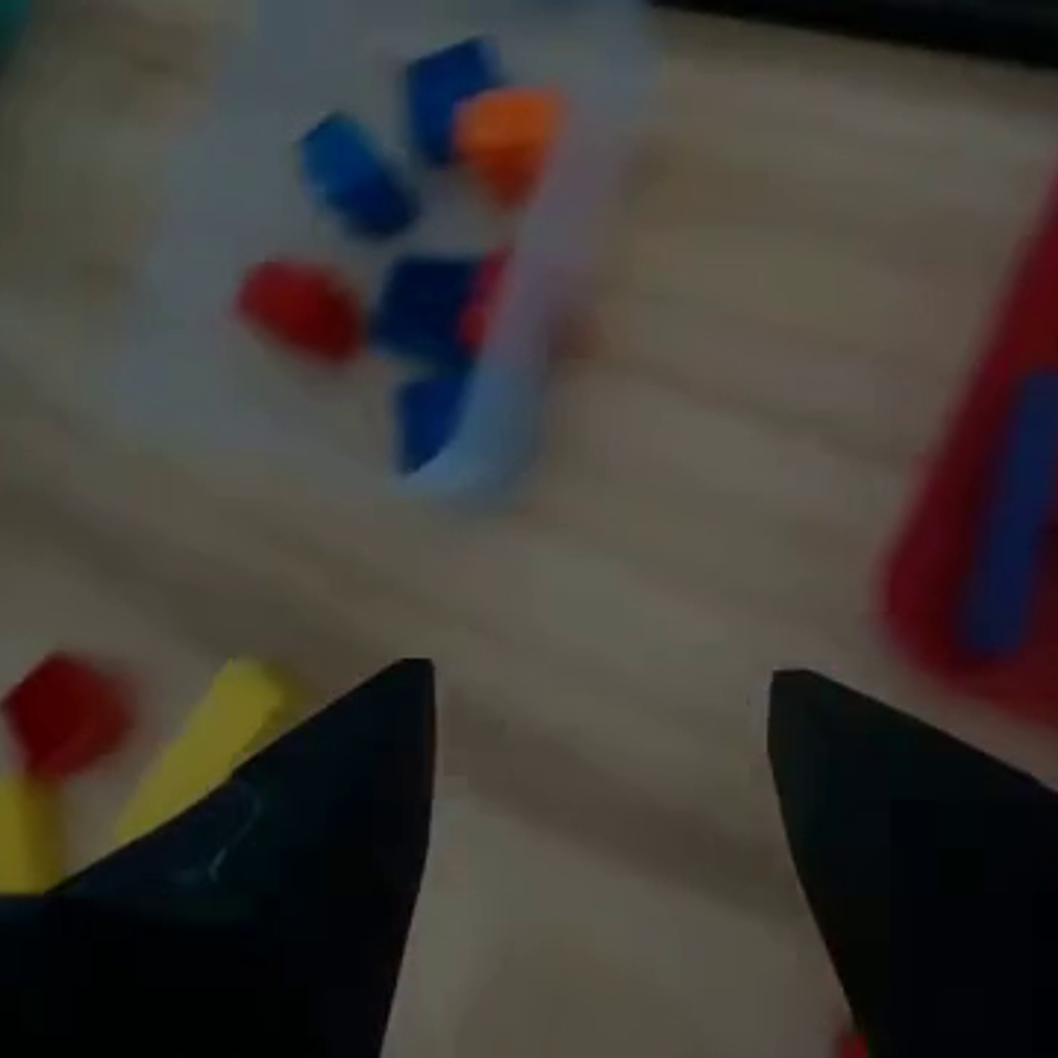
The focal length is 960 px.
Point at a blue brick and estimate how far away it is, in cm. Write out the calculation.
Position in the image: (354, 180)
Endpoints: (314, 130), (397, 233)
Span in pixels = √((397 − 314)² + (233 − 130)²) = 132 px
Actual span ≈ 4.3 cm
Distance from the camera = focal length × actual span / span in pixels = 960 × 4.3 / 132 = 31.3 cm
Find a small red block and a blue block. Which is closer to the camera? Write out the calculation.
Small red block: at (66, 703), depth ≈ 32.4 cm
Blue block: at (1000, 586), depth ≈ 23.2 cm
Depths: 23.2 < 32.4
Closer to the camera: blue block
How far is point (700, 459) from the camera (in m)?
0.29
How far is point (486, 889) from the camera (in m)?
0.29
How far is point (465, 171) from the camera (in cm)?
34.3
